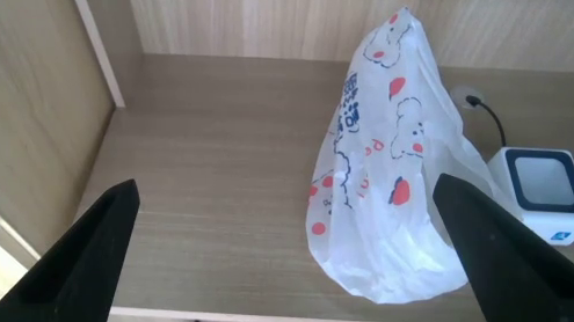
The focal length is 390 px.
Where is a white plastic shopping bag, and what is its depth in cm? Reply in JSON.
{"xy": [394, 143], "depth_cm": 40.4}
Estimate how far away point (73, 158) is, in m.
0.530
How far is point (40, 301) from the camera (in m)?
0.083
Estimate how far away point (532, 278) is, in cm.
8.3
